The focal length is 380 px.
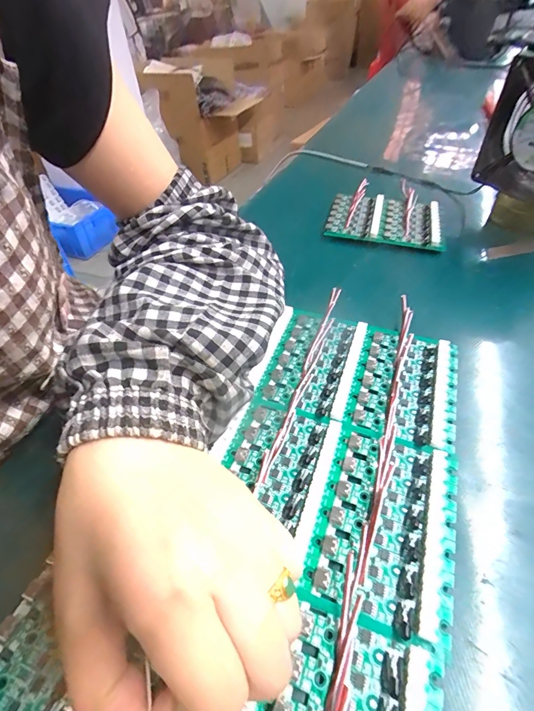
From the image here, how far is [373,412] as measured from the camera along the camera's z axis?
0.25 metres

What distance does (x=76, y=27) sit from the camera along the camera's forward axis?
0.22 m

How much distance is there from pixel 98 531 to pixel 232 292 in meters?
0.16

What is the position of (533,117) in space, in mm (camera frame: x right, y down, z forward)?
(264, -235, 375)

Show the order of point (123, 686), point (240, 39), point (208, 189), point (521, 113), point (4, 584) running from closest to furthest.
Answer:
point (123, 686), point (4, 584), point (208, 189), point (521, 113), point (240, 39)

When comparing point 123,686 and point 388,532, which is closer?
point 123,686

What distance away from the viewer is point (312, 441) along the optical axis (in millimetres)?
237

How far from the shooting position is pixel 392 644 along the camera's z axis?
0.17m

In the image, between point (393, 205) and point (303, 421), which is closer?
point (303, 421)

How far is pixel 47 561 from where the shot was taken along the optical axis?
19.3 cm

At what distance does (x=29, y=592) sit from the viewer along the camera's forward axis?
0.18 metres

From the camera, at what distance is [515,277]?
1.249 feet

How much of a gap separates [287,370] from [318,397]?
33 mm

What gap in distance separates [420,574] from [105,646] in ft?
0.46

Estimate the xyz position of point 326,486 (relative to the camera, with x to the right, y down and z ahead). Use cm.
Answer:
(3.4, 7.6, 21.9)

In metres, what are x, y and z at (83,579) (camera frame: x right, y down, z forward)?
(-0.068, 0.083, 0.140)

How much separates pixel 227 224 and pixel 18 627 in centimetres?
26.8

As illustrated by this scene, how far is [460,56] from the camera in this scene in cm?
113.7

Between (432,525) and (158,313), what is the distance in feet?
0.61

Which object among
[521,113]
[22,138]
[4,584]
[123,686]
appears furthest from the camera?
[521,113]

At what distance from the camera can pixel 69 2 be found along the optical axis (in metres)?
0.22

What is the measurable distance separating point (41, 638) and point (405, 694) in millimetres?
161

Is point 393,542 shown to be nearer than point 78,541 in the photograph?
No
